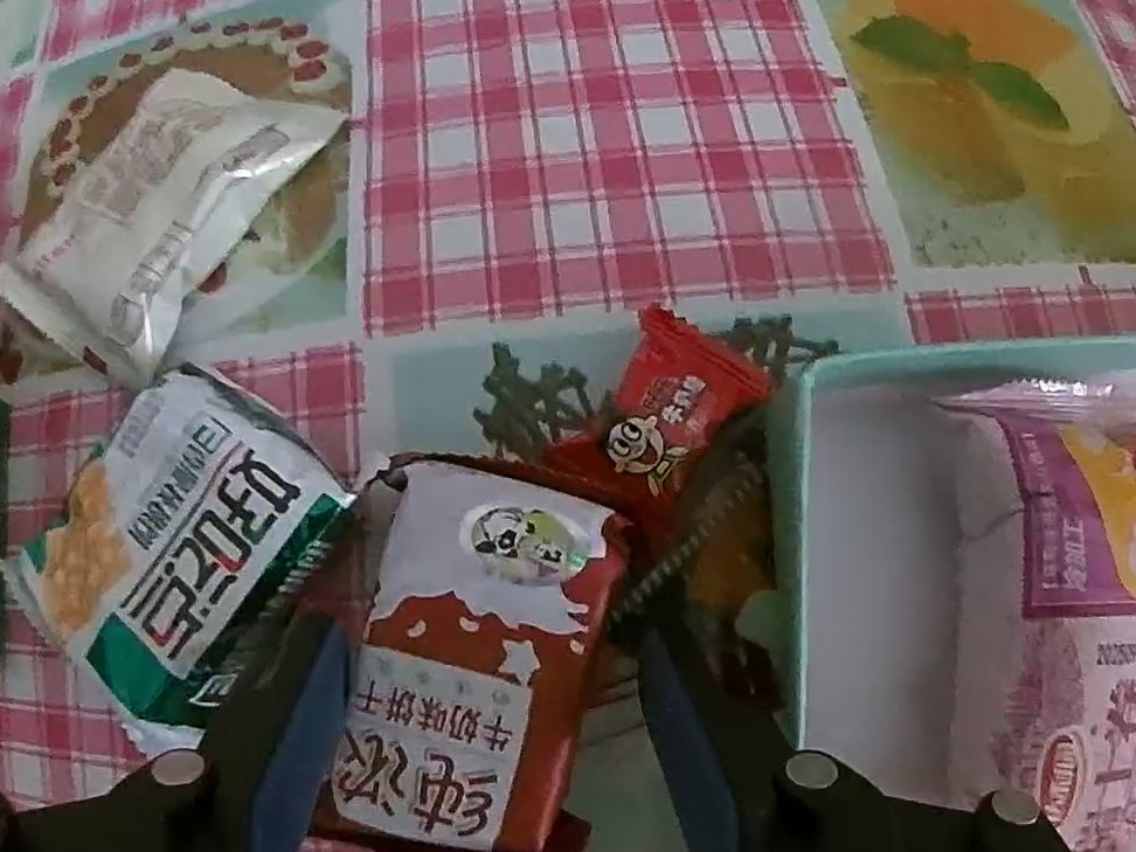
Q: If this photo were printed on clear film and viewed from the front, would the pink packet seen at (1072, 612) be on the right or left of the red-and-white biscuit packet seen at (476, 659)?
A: right
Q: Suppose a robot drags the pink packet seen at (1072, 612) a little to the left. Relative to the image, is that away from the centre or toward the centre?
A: toward the centre
